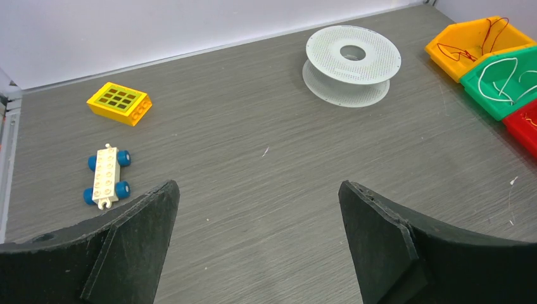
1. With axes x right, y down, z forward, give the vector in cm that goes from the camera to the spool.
(17.2, -18.3, 55.4)
